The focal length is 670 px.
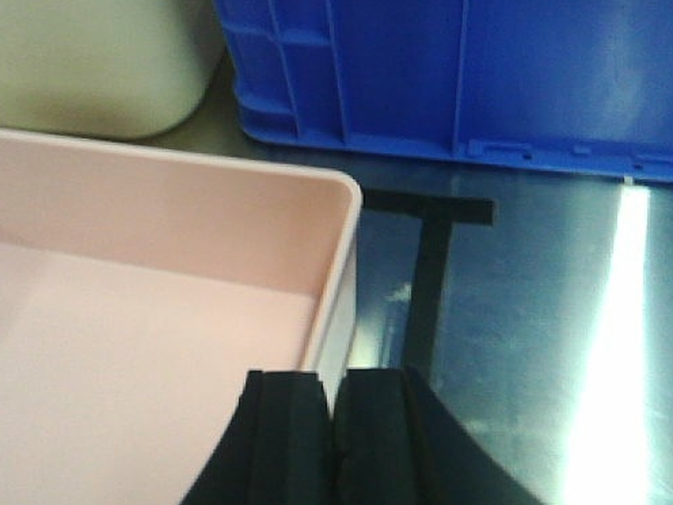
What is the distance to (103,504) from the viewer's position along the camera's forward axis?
304 millimetres

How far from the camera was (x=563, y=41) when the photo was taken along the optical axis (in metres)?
0.315

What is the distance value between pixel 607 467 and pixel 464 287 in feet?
0.355

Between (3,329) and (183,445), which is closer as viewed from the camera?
(183,445)

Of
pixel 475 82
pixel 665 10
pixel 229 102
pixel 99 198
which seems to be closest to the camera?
pixel 665 10

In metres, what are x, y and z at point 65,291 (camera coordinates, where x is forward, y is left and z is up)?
(0.369, 0.148, -0.021)

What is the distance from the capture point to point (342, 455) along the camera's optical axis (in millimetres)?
90

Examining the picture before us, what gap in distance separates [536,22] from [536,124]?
79mm

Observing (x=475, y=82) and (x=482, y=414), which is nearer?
(x=482, y=414)

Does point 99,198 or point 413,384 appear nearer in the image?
point 413,384

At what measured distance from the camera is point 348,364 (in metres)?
0.334

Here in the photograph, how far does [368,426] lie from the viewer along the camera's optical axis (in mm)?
95

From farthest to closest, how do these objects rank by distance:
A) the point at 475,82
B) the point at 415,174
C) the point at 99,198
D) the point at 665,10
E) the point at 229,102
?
the point at 229,102
the point at 415,174
the point at 475,82
the point at 99,198
the point at 665,10

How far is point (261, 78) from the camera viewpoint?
37.9 centimetres

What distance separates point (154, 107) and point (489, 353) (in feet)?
0.792

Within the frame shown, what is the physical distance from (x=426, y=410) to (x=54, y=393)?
0.286 metres

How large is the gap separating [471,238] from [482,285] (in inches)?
1.23

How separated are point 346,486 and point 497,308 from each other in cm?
27.7

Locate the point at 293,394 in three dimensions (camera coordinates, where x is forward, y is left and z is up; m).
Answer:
(0.102, 0.006, -0.021)

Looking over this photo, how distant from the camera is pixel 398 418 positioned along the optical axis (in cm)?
9.6

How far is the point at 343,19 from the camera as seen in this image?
32.8cm

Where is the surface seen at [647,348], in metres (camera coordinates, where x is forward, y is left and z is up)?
(0.329, -0.150, -0.046)

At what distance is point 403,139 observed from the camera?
402 millimetres
